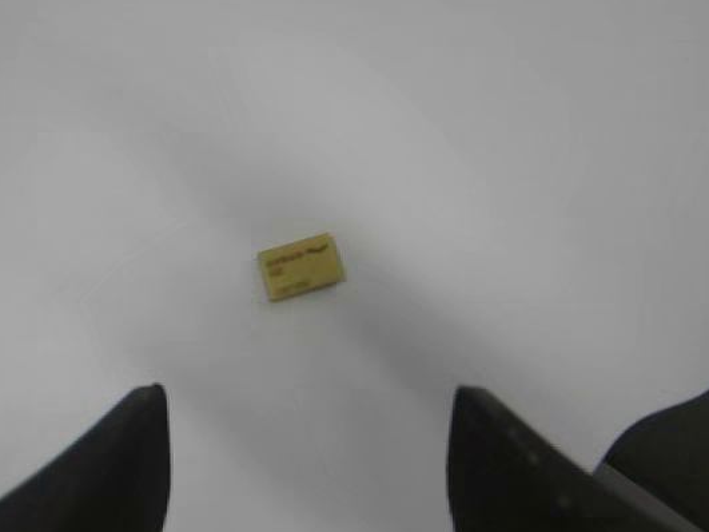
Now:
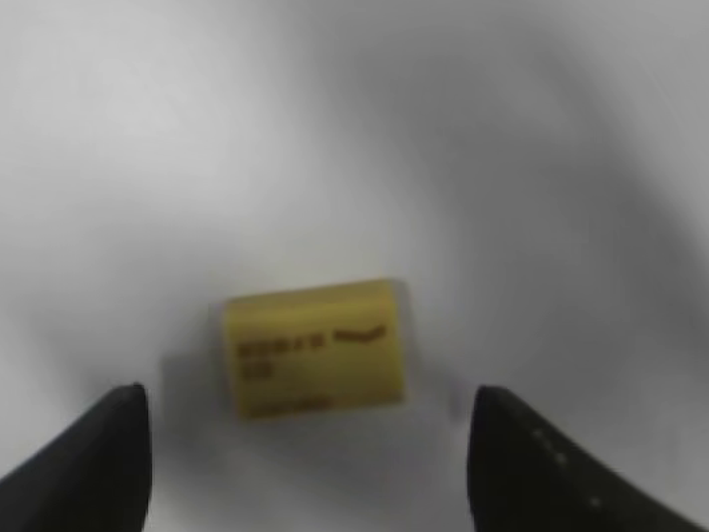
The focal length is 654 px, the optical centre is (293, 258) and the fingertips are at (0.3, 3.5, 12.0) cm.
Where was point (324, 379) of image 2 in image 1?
[306, 271]
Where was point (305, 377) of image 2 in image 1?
[297, 271]
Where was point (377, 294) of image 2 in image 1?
[320, 236]
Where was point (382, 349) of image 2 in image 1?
[327, 255]
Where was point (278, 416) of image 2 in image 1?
[288, 298]
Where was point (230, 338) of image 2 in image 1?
[262, 259]
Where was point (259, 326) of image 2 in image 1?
[274, 253]
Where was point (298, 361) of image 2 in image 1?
[293, 264]
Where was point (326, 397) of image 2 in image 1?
[308, 280]
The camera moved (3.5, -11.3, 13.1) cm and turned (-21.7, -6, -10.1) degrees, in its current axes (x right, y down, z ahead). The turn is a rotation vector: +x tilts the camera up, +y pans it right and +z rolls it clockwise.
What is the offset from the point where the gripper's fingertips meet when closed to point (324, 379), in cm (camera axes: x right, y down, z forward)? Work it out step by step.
In image 1: (306, 271)
Lens distortion: small
Corrected for the turn = (306, 271) rotated by (21.7, 6, 10.1) degrees = (399, 22)
Disparity in y = 22 - 379 = -357 px
Pixels from centre = 22 - 258 = -236 px
Depth = (focal length · move down - pixels from centre · move ahead) / disparity = (654 · (-11.3) - (-236) · 13.1) / (-357) = (-7390.2 - (-3091.6)) / (-357) = -4298.6 / (-357) = 12.0 cm
Right of the camera = (x - centre x) · depth / focal length = (324 - 293) · 12.0 / 654 = 0.6 cm
Down from the camera = (y - centre y) · depth / focal length = (379 - 258) · 12.0 / 654 = 2.2 cm
From the fingertips = (right, down, depth) - fingertips = (0.6, 2.2, 12.0) - (0.3, 3.5, 12.0) = (0.3, -1.3, 0.0) cm
Between the fingers? maybe
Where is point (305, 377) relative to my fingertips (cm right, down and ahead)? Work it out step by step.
In image 1: (297, 271)
Lens distortion: small
Corrected for the turn = (297, 271) rotated by (21.7, 6, 10.1) degrees = (389, 20)
Disparity in y = 20 - 377 = -357 px
Pixels from centre = 20 - 258 = -238 px
Depth = (focal length · move down - pixels from centre · move ahead) / disparity = (654 · (-11.3) - (-238) · 13.1) / (-357) = (-7390.2 - (-3117.8)) / (-357) = -4272.4 / (-357) = 12.0 cm
Right of the camera = (x - centre x) · depth / focal length = (305 - 293) · 12.0 / 654 = 0.2 cm
Down from the camera = (y - centre y) · depth / focal length = (377 - 258) · 12.0 / 654 = 2.2 cm
From the fingertips = (right, down, depth) - fingertips = (0.2, 2.2, 12.0) - (0.3, 3.5, 12.0) = (-0.1, -1.3, 0.0) cm
Between the fingers? maybe
